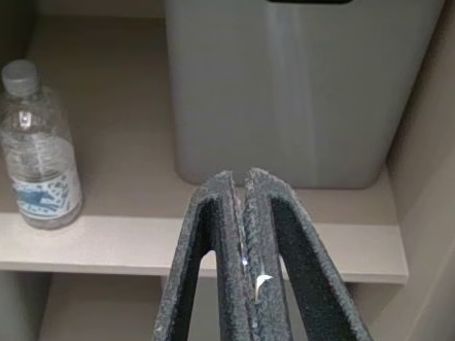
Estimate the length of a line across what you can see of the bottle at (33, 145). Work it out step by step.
True span ≈ 6.7 cm
Edges: (4, 154), (70, 134)
Span in the image = √((70 − 4)² + (154 − 134)²) = 69 px
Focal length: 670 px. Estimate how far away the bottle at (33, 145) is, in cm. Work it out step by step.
Distance from the camera = focal length × true span / span in the image = 670 × 6.7 / 69 = 65.1 cm
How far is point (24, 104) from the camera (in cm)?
62.9
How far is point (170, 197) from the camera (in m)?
0.772
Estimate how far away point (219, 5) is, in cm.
57.9
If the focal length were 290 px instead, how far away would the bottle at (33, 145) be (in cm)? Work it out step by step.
Distance from the camera = focal length × true span / span in the image = 290 × 6.7 / 69 = 28.2 cm
